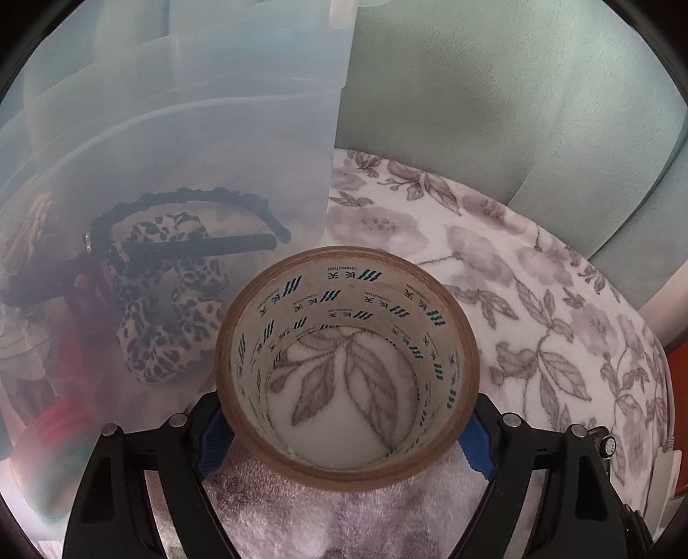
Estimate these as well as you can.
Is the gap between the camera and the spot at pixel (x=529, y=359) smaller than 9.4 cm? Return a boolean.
False
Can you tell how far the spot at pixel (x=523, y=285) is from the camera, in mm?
Roughly 166 mm.
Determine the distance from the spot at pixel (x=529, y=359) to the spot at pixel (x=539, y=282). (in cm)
Roughly 8 cm.
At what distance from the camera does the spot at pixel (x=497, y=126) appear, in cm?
Roughly 15 cm.
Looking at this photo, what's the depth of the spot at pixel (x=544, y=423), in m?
Roughly 0.11 m.
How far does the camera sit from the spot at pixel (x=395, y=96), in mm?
Roughly 173 mm.
